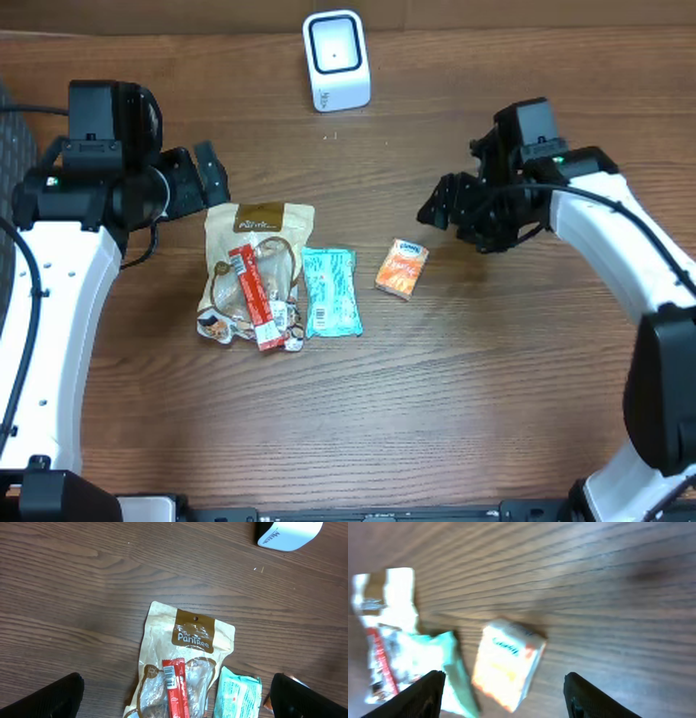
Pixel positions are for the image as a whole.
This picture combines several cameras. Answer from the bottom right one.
Prompt: Give the distance from the end effector fingertips to the box near (x=508, y=664).
Response: about 66 mm

